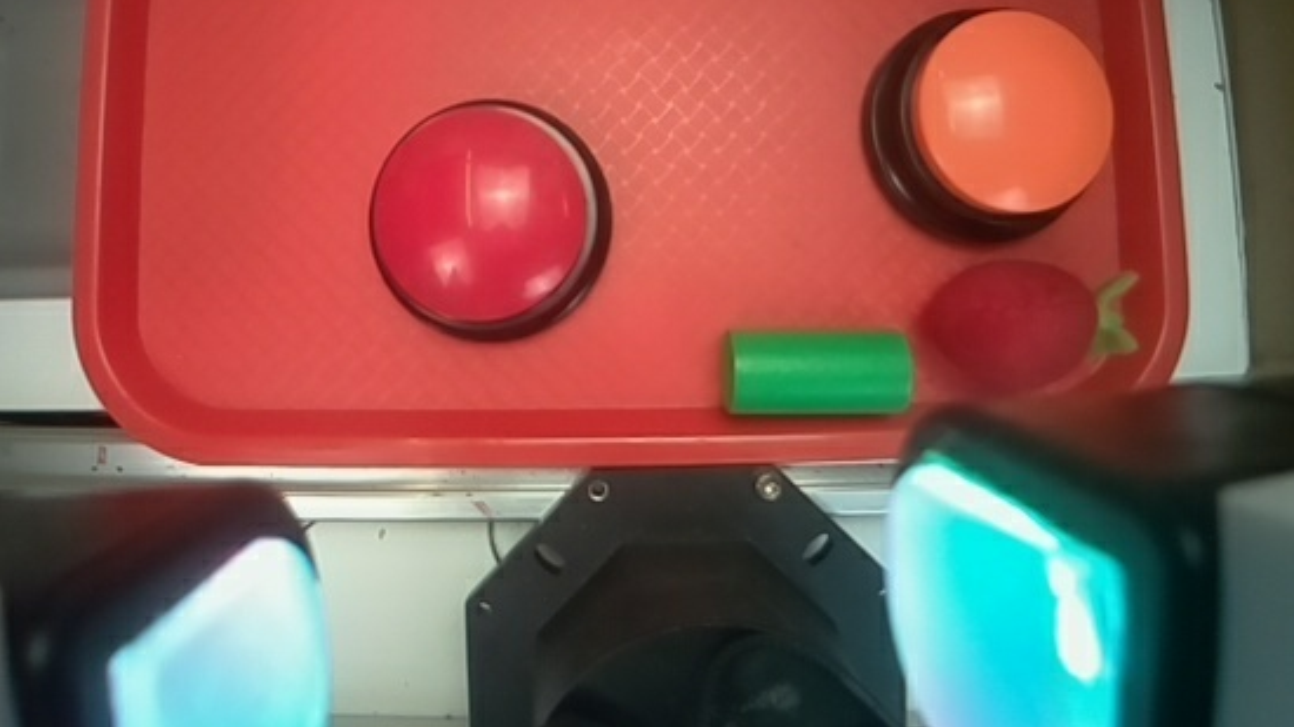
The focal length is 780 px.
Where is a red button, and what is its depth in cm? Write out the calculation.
Position in the image: (485, 210)
Edges: (404, 137), (572, 305)
Apparent size = √((572 - 404)² + (305 - 137)²) = 238 px
True size ≈ 8.1 cm
Distance from the camera = focal length · true size / apparent size = 780 · 8.1 / 238 = 26.5 cm
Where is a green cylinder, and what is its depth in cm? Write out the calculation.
Position in the image: (817, 368)
Edges: (728, 374), (916, 374)
Apparent size = 916 - 728 = 188 px
True size ≈ 6.4 cm
Distance from the camera = focal length · true size / apparent size = 780 · 6.4 / 188 = 26.6 cm
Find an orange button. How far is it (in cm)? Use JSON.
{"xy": [1008, 111], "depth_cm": 25.7}
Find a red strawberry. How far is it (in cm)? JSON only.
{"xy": [1012, 325], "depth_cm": 25.6}
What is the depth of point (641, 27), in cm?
29.4
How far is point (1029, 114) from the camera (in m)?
0.257
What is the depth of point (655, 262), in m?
0.288
